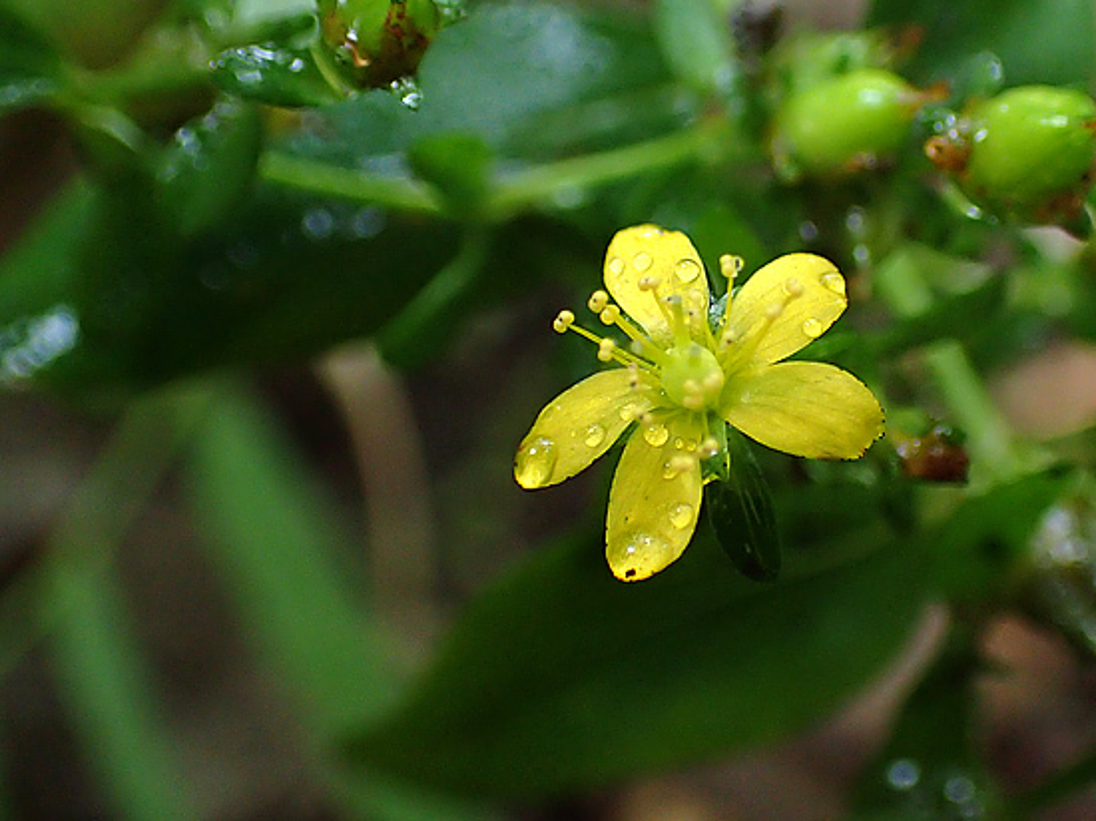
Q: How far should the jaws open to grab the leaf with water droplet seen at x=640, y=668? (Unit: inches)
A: 0.4 in
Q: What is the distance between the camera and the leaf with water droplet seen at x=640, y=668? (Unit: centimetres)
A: 7.8 cm
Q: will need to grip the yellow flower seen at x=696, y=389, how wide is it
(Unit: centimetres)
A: 1.1 cm
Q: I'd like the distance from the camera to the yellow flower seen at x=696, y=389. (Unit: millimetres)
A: 58 mm
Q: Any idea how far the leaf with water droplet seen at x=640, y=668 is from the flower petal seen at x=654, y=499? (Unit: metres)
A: 0.022 m
